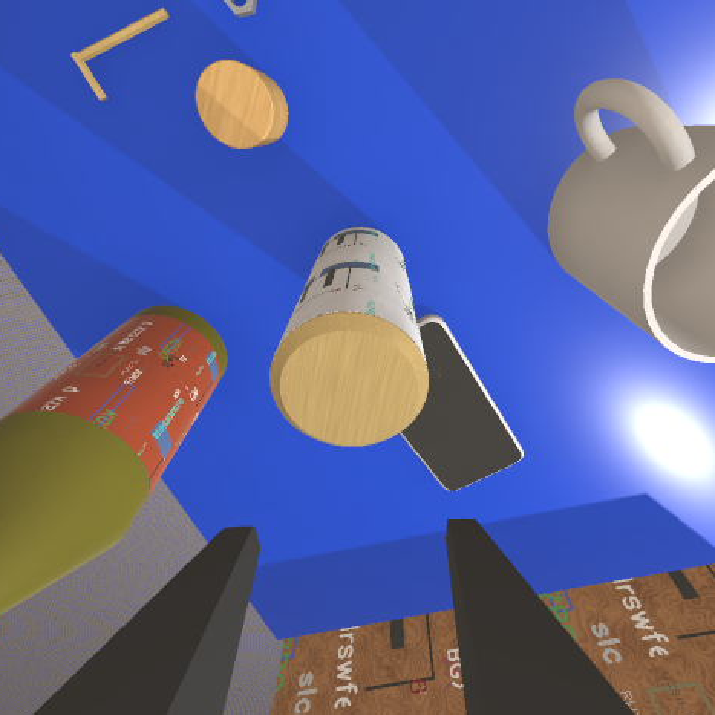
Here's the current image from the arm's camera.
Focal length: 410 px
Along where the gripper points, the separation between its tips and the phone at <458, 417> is 7.1 in.
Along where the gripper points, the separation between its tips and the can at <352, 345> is 2.0 in.
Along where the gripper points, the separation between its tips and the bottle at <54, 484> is 1.8 in.
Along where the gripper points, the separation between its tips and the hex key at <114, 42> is 7.0 in.
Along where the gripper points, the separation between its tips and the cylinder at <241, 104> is 5.8 in.
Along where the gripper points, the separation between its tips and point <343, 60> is 7.2 in.
